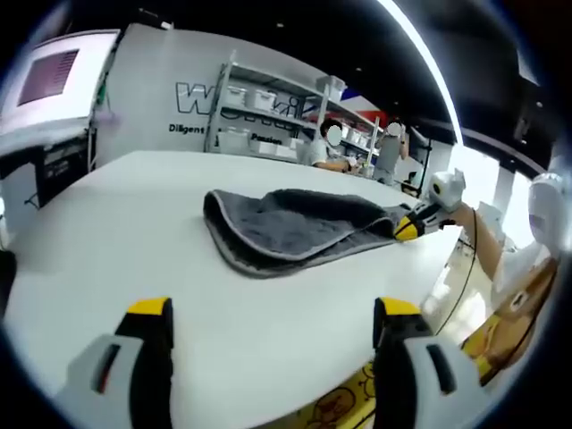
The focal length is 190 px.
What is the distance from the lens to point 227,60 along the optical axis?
199.6 cm

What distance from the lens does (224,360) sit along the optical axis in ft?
0.28

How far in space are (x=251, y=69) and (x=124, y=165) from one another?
6.918ft

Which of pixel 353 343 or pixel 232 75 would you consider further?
pixel 232 75

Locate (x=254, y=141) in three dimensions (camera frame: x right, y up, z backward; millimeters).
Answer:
(-386, 1022, -2490)

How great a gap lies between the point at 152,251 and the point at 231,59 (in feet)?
7.79

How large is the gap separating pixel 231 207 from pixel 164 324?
178 mm

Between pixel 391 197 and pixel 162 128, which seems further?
pixel 162 128

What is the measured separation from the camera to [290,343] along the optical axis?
0.11m

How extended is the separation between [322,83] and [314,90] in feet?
1.52

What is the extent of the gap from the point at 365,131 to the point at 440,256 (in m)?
4.46

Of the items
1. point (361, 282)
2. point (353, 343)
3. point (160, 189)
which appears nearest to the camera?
point (353, 343)

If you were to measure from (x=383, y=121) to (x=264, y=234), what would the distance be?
5679 millimetres

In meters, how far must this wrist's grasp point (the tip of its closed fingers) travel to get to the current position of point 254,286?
0.04

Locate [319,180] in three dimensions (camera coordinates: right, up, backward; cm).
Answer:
(16.9, 14.9, -82.1)

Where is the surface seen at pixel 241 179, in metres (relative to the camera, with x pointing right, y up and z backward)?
(-0.120, 0.105, -0.549)

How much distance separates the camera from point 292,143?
8.510 feet

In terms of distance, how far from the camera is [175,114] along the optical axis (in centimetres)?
203.0

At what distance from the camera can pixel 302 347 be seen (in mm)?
107

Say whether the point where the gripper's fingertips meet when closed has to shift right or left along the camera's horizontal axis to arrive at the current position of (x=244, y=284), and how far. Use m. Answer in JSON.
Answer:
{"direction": "left", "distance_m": 0.031}

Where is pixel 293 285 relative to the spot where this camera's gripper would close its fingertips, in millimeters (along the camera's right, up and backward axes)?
(14, -18, -47)

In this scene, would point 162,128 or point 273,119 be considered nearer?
point 162,128

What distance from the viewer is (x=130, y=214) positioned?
0.702 feet

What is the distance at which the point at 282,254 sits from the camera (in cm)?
18.6

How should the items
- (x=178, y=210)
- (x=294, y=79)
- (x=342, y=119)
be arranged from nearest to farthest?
(x=178, y=210), (x=294, y=79), (x=342, y=119)

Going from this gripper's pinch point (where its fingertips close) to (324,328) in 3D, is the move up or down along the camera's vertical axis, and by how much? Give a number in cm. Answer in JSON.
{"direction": "down", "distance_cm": 4.0}

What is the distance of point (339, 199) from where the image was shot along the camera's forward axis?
12.23 inches
